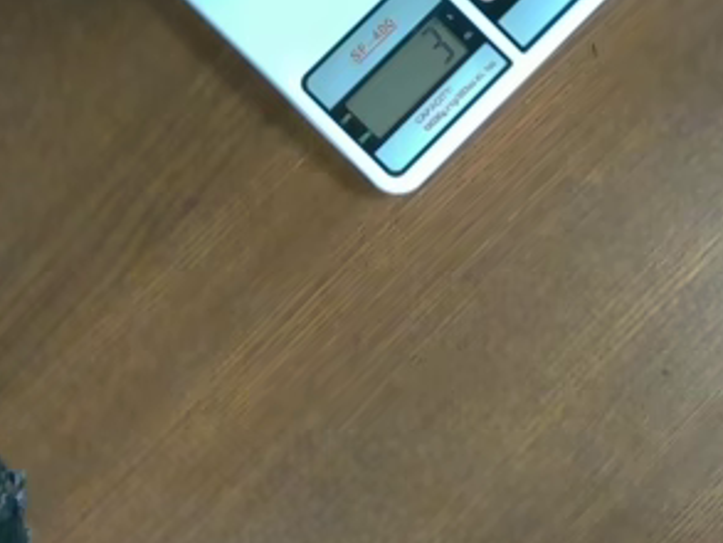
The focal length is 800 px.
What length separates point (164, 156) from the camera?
13.66 inches

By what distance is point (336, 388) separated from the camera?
33.1 cm

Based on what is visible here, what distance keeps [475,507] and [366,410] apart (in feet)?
0.19

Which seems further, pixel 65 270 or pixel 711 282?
pixel 65 270

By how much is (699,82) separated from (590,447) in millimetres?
159

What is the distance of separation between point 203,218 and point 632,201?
180mm

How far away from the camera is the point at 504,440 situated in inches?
12.70

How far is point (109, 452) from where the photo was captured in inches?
13.27

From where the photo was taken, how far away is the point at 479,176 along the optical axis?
0.33 meters

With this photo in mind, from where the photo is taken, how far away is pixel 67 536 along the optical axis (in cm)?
33.5

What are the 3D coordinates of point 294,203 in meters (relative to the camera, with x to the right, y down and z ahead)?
(-0.028, -0.029, 0.340)

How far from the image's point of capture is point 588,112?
0.33m

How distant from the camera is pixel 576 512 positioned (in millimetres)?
317

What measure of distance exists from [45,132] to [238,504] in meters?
0.18

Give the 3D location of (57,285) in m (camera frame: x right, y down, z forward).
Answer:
(-0.128, 0.005, 0.346)

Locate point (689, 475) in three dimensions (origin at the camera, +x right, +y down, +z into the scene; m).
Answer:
(0.131, 0.081, 0.315)

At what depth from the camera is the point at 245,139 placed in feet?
1.13

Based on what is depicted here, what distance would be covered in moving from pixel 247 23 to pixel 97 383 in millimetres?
161

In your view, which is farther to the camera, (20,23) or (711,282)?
(20,23)

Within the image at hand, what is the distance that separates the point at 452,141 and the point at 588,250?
7.2 centimetres

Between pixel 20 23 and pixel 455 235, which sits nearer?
pixel 455 235
